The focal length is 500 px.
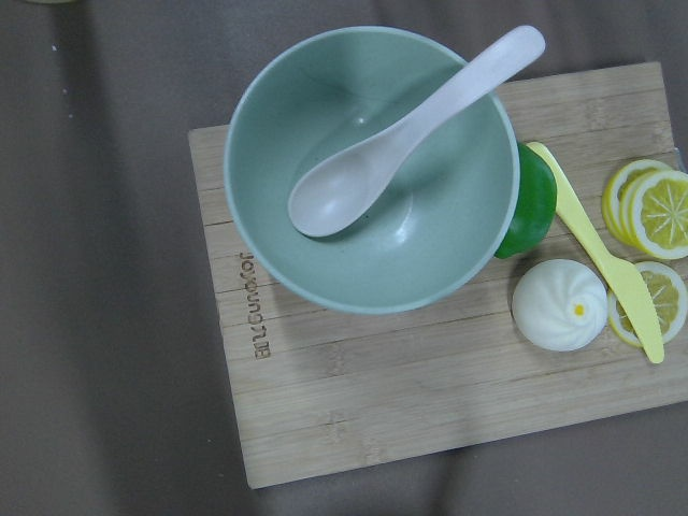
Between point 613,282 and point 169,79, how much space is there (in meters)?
0.328

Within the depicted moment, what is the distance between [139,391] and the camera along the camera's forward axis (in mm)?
333

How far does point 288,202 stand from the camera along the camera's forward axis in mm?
263

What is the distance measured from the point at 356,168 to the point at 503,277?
0.140 m

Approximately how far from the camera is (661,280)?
334mm

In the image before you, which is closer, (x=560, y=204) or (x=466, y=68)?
(x=466, y=68)

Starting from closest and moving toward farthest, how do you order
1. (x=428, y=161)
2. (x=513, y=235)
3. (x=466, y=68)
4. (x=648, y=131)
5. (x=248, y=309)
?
(x=466, y=68) → (x=428, y=161) → (x=513, y=235) → (x=248, y=309) → (x=648, y=131)

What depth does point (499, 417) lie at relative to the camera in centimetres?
33.5

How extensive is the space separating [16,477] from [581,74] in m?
0.467

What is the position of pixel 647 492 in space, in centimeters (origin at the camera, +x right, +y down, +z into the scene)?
(21.9, 17.1, 35.8)

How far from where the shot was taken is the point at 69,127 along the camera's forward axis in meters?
0.331

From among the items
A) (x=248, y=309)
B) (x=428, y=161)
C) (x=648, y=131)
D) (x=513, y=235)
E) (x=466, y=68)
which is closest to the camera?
(x=466, y=68)

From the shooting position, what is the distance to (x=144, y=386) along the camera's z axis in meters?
0.333

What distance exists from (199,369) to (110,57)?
0.717ft

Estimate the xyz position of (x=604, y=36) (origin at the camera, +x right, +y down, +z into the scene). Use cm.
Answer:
(18.7, -15.9, 35.8)

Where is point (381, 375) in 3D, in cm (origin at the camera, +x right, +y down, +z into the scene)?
(2.4, 7.9, 32.9)

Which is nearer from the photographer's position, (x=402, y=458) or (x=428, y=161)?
(x=428, y=161)

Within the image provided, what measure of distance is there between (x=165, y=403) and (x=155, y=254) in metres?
0.101

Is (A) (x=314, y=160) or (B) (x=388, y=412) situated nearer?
(A) (x=314, y=160)

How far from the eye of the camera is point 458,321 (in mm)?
333

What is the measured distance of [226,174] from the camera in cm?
21.9

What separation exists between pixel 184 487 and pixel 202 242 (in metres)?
0.166

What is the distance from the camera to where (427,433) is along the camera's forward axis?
0.331m
